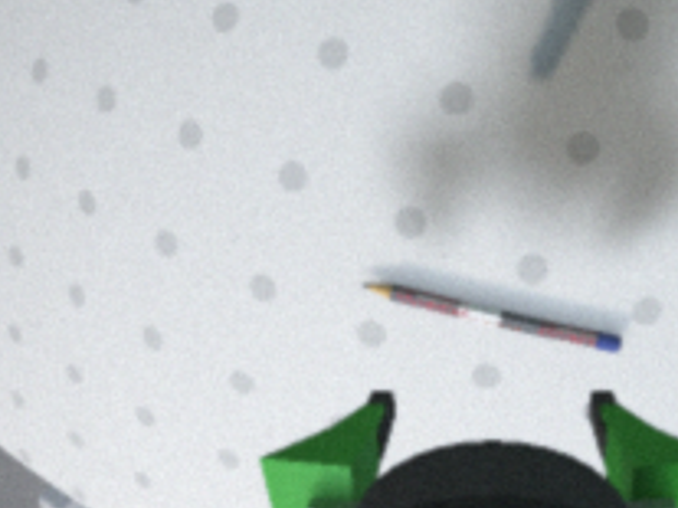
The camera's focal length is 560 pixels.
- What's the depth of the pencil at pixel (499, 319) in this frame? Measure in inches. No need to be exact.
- 9 in
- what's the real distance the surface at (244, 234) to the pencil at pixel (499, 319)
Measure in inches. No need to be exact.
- 5 in
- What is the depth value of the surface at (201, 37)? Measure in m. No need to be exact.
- 0.24 m
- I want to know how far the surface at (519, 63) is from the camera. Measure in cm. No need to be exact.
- 21 cm
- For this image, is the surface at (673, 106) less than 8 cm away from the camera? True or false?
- false
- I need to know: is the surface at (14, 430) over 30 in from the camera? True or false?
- false
